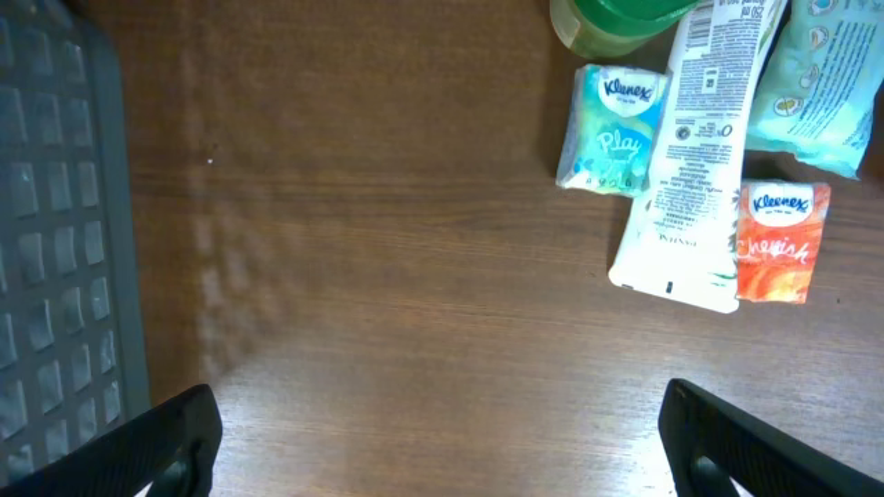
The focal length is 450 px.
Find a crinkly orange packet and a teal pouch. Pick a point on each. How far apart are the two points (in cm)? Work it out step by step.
Crinkly orange packet: at (783, 207), depth ≈ 25.2 cm
Teal pouch: at (618, 97), depth ≈ 26.1 cm
Difference across the image ≈ 11.2 cm
Depth difference = 26.1 − 25.2 = 0.9 cm
Straight-line distance = √(difference across the image² + depth difference²) = √(11.2² + 0.9²) = 11.2 cm
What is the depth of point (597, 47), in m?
0.26
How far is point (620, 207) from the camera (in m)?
0.30
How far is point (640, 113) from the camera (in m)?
0.26
